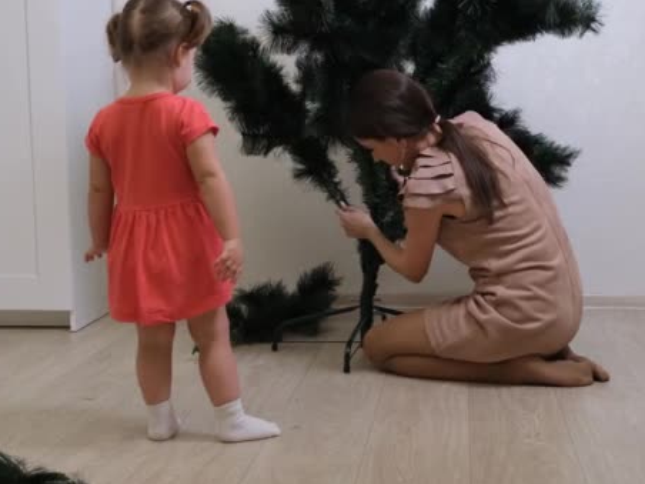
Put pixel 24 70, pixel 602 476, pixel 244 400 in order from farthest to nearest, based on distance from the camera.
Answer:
pixel 24 70
pixel 244 400
pixel 602 476

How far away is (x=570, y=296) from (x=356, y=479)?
0.74 metres

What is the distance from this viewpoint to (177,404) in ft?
6.00

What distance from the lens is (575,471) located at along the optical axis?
1.42 meters

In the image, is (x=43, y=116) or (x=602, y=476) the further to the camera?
(x=43, y=116)

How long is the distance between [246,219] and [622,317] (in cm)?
108

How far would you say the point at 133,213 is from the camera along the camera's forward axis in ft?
5.13

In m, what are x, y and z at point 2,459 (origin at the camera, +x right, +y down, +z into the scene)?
(-0.46, 0.31, 1.40)

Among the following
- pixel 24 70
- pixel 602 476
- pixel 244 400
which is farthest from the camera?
pixel 24 70

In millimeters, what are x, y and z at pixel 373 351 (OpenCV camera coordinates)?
(109, 236, 2060)

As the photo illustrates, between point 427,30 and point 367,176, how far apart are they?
0.34 metres

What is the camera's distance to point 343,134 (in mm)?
2095

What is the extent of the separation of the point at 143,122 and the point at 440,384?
0.81m

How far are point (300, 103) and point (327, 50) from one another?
0.48 ft

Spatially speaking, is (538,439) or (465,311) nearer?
(538,439)

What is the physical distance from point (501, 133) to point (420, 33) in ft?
0.92

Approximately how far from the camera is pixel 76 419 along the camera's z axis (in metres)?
1.75

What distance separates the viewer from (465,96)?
2119 mm

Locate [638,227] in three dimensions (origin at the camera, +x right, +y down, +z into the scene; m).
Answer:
(0.88, -0.04, 2.65)

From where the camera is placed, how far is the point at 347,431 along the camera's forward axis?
1632 millimetres

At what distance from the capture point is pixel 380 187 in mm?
2126

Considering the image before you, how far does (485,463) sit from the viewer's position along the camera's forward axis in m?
1.46
